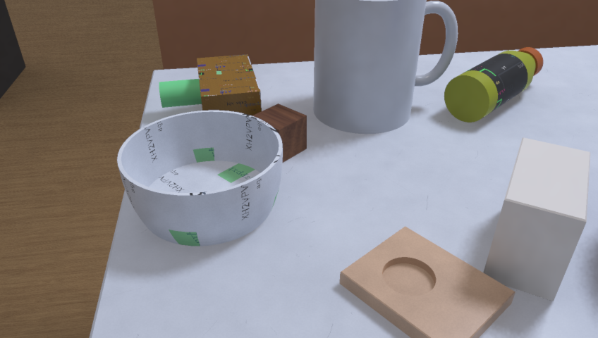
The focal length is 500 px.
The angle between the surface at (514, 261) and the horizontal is 90 deg.
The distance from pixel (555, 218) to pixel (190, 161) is 24.7 cm.
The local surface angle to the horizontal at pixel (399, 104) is 90 deg.
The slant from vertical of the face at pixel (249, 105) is 0 deg.
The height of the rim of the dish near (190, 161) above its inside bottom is 3.9 cm.
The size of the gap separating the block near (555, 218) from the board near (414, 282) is 0.4 cm.
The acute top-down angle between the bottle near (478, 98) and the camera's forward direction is 45 deg.
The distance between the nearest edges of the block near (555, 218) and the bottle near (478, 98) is 11.4 cm.
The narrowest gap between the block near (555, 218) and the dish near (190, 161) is 13.0 cm.
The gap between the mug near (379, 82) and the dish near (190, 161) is 8.8 cm.
